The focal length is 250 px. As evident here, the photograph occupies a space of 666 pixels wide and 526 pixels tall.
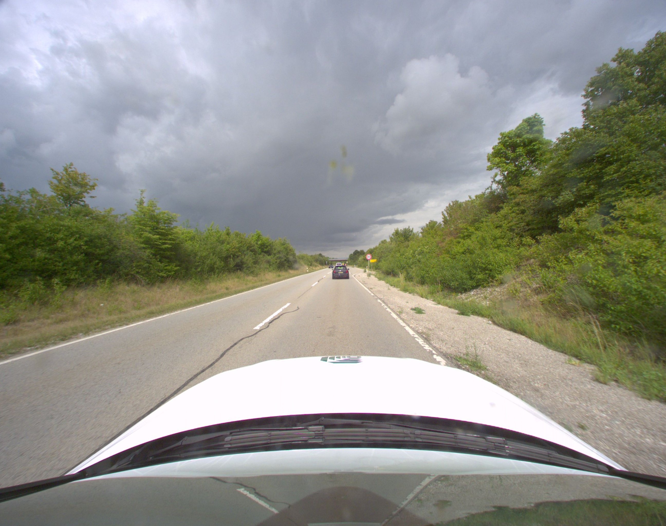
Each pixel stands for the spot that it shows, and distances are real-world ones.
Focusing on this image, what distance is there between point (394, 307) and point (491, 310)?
2.99 metres

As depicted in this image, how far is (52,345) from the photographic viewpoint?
204 inches

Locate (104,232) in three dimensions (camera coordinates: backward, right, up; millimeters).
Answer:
(-11571, -10847, 1355)

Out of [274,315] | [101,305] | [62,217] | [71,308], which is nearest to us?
[274,315]

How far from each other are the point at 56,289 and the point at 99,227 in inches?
180

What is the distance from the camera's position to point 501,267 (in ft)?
32.9

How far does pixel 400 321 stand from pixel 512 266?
6050mm

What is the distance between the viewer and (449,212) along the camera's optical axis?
21.0m

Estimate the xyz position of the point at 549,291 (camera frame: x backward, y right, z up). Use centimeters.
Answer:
(-731, 622, -87)

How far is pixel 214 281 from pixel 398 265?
15.9 metres

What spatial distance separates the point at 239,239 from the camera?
2784cm

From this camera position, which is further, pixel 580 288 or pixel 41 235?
pixel 41 235

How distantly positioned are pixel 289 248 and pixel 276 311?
4115 centimetres

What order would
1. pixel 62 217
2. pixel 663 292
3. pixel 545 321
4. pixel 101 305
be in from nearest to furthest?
1. pixel 663 292
2. pixel 545 321
3. pixel 101 305
4. pixel 62 217

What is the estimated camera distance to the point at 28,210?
10.8 metres

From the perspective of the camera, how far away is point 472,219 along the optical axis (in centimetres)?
1732

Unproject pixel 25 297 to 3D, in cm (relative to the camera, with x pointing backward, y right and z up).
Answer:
(-788, -987, -113)

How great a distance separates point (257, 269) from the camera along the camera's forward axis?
97.2 ft

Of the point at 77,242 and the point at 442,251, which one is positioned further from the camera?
the point at 442,251

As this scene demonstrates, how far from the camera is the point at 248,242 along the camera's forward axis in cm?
3117

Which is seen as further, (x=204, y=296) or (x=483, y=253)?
(x=204, y=296)

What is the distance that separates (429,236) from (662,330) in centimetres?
1928

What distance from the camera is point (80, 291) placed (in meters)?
9.85
